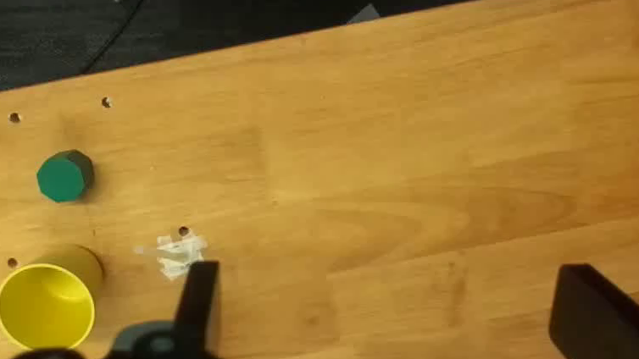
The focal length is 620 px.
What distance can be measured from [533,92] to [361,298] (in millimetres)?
240

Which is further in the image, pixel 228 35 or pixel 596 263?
pixel 228 35

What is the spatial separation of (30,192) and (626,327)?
0.514 m

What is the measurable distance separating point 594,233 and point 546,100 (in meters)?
0.136

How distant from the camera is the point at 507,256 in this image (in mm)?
595

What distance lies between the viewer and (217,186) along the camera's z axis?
1.809ft

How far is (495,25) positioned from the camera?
1.803 feet

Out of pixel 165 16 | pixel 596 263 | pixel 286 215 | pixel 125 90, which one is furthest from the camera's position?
pixel 165 16

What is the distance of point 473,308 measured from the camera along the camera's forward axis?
604 millimetres

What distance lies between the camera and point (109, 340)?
572 millimetres

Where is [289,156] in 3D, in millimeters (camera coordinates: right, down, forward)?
(-27, -20, 552)

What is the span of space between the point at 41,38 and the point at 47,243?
770 mm

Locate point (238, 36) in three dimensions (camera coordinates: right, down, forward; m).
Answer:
(-0.160, -0.279, 1.225)

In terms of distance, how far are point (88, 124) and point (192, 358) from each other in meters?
0.462

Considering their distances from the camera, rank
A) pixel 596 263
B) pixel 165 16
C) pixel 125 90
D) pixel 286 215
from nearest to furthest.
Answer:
1. pixel 125 90
2. pixel 286 215
3. pixel 596 263
4. pixel 165 16

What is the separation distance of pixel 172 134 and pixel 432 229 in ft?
0.825

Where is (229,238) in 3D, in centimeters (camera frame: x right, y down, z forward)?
(-8.3, 5.4, 56.3)

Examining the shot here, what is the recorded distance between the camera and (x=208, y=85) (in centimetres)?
53.2

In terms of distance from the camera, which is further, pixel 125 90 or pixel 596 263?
pixel 596 263

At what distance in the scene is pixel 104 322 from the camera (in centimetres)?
56.8

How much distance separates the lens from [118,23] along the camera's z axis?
119.1 centimetres

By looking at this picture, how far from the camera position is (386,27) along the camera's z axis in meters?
0.539
